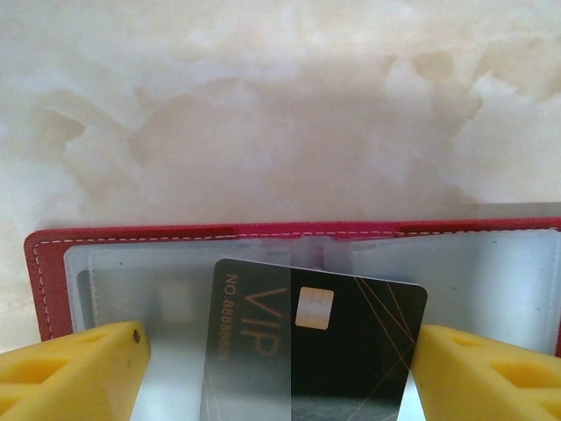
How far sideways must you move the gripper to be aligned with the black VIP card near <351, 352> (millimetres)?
right 19 mm

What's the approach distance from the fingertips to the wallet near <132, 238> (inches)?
roughly 0.5 in

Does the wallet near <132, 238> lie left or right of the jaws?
left

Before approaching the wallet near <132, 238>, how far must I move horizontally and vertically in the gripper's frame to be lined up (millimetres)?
left 40 mm, then up 24 mm

